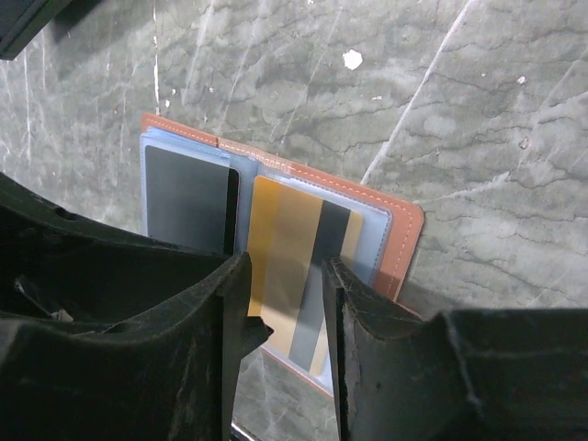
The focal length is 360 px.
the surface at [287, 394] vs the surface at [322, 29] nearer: The surface at [322, 29].
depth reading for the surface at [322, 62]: 13.7 centimetres.
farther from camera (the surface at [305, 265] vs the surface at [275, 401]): The surface at [275, 401].
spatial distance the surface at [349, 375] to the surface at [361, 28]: 11.2 centimetres.
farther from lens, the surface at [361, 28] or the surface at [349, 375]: The surface at [361, 28].
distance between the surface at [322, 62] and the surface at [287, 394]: 17.0 centimetres.
